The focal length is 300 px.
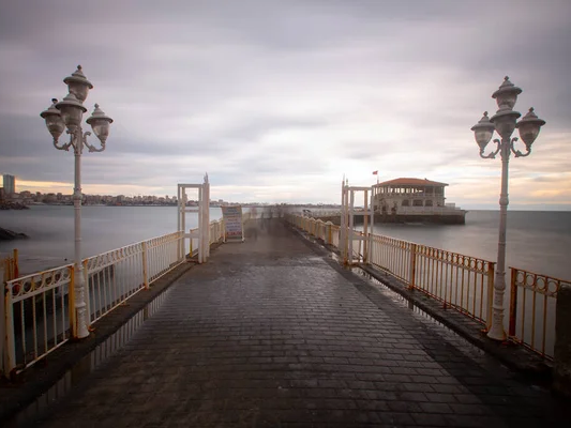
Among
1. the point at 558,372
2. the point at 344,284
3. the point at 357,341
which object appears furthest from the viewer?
the point at 344,284

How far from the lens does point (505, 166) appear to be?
4.66m

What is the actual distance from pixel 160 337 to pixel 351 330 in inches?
115

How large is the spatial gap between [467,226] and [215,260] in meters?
75.1

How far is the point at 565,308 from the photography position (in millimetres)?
3158

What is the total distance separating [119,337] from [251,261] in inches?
238

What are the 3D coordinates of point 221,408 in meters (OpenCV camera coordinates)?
(-0.62, 1.87, 2.84)

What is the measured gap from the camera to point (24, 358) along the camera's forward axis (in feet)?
11.1

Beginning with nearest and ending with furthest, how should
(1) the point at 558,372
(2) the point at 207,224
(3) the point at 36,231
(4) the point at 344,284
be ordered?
(1) the point at 558,372 → (4) the point at 344,284 → (2) the point at 207,224 → (3) the point at 36,231

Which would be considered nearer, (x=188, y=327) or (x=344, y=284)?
(x=188, y=327)

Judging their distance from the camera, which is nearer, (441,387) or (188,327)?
(441,387)

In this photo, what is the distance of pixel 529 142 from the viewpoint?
451cm

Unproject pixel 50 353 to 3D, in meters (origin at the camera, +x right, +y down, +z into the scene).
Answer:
(-3.02, 1.80, 3.73)

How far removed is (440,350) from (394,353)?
676mm

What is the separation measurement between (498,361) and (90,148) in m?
6.59

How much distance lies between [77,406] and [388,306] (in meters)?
5.03

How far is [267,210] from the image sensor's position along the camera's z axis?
52.9 m

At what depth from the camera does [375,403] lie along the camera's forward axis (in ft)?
9.81

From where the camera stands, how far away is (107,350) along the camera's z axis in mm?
3983

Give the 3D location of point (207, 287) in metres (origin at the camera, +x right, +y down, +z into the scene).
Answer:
(-1.87, 1.76, 7.03)

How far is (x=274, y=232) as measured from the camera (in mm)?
21389

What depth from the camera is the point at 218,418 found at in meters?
2.69
